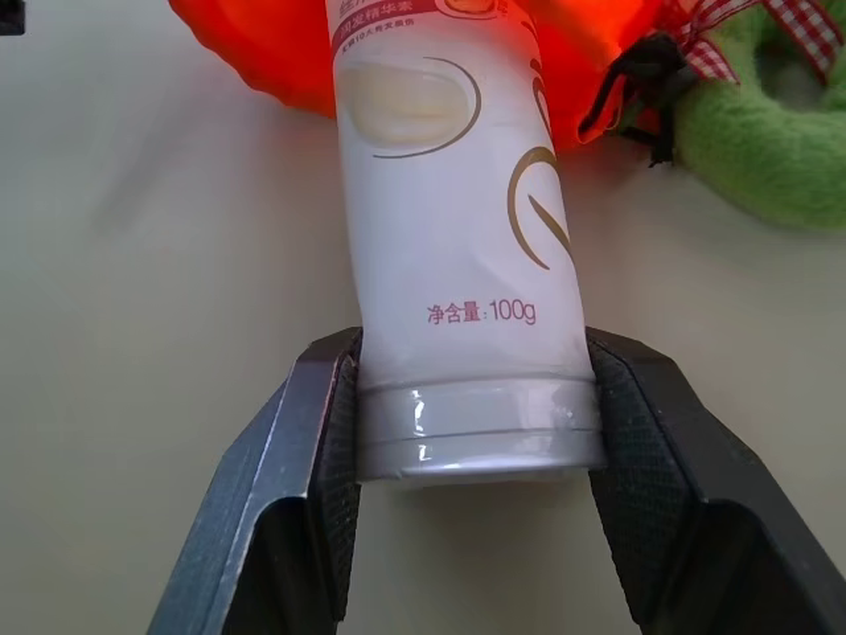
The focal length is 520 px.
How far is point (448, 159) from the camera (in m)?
0.095
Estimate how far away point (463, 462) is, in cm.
7.3
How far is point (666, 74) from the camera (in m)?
0.119
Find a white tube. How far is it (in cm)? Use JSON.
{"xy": [477, 376], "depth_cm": 7.7}
